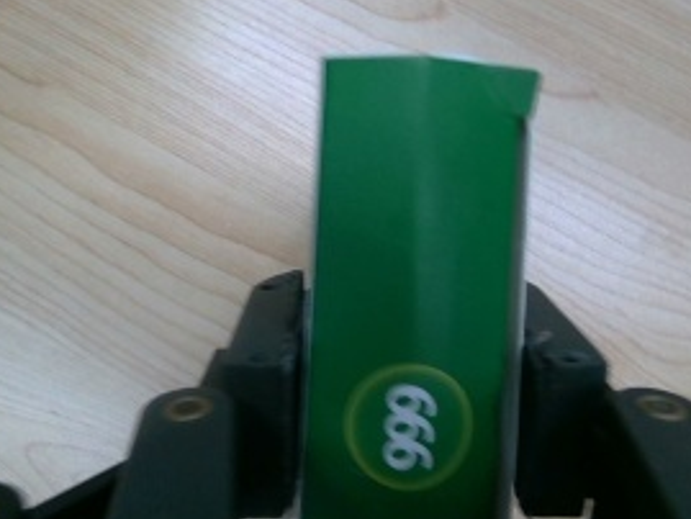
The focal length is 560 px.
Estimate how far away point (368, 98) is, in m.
0.079
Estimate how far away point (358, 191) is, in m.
0.079
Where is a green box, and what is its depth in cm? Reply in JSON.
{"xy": [419, 206], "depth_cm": 7.8}
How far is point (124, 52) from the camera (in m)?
0.205
